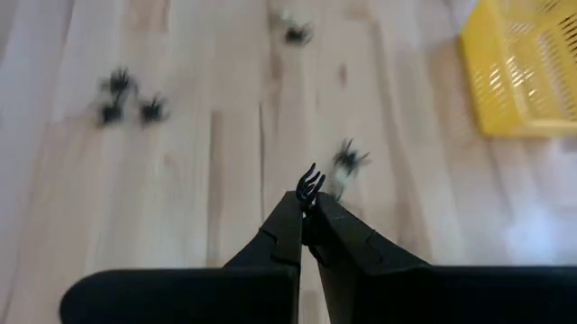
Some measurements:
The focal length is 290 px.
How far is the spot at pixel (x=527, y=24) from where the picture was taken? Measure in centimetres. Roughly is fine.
Depth: 32 cm.
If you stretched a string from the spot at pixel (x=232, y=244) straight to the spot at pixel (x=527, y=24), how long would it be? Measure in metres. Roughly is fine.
About 0.39 m, straight-line.
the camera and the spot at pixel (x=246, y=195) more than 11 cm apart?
Yes
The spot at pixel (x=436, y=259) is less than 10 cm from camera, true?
No
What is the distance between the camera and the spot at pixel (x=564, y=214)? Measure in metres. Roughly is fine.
Depth: 0.28 m.
